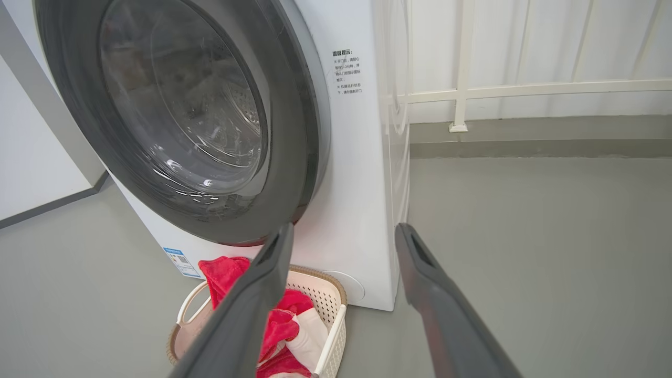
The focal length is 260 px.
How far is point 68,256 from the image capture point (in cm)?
90.1

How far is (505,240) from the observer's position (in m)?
0.625

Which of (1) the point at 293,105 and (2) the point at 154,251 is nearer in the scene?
(1) the point at 293,105

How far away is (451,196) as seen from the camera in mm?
801

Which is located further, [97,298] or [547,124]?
[547,124]

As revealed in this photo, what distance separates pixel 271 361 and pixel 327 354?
0.129m

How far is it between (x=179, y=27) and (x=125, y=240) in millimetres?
909

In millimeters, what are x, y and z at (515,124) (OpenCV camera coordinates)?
(717, -250, 1008)

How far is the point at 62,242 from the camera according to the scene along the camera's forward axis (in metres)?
0.990

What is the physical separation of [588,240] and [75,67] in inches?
40.91

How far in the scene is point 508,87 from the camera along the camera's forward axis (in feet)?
2.994

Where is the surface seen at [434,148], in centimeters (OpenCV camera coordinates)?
(38.4, -15.1, 99.2)

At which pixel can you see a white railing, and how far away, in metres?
[525,88], 0.899 metres

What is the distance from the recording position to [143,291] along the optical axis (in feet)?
2.269

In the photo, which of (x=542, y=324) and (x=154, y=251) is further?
(x=154, y=251)

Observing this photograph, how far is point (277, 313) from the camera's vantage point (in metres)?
0.423

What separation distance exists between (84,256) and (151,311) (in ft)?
1.650

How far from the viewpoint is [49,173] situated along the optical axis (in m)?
1.221
